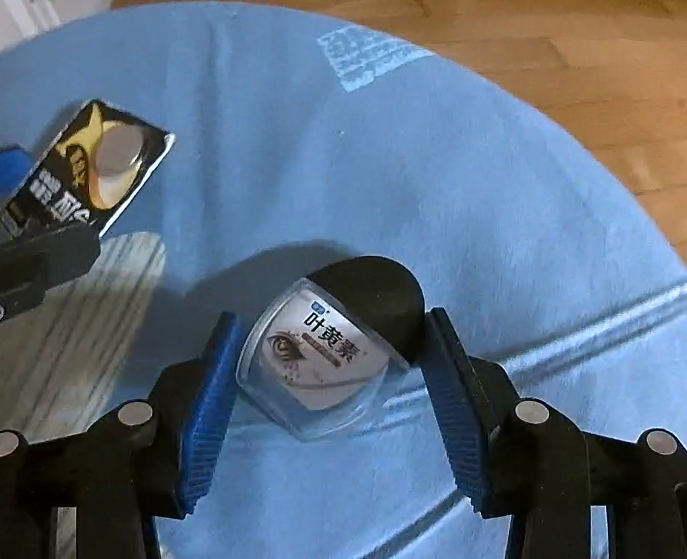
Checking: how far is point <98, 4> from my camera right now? Roughly 1.085 meters from the viewpoint.
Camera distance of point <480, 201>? Maybe 0.137 meters.
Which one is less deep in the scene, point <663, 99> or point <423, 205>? Point <423, 205> is closer to the camera.
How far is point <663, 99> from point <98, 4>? approx 1.644 meters
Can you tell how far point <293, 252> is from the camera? Approximately 0.139 meters.
